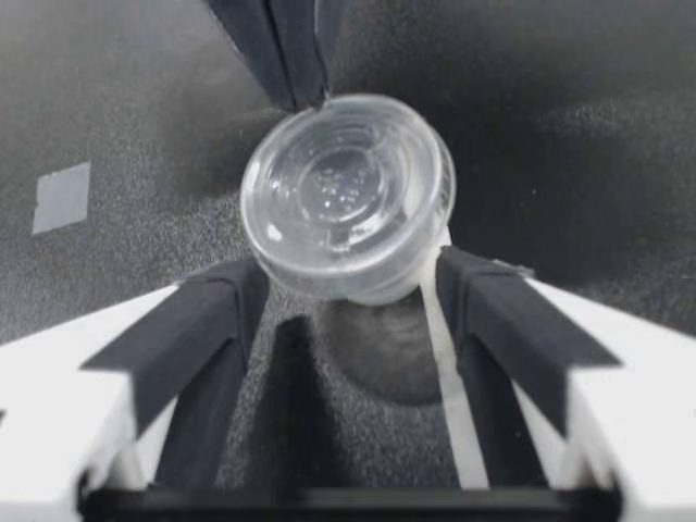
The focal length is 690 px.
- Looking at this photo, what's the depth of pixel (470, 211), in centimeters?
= 15.2
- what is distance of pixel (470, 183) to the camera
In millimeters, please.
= 156
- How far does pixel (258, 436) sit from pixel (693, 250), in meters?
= 0.094
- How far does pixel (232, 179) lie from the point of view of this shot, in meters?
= 0.171
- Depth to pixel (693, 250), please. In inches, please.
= 5.3
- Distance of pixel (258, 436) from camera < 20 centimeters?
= Yes.
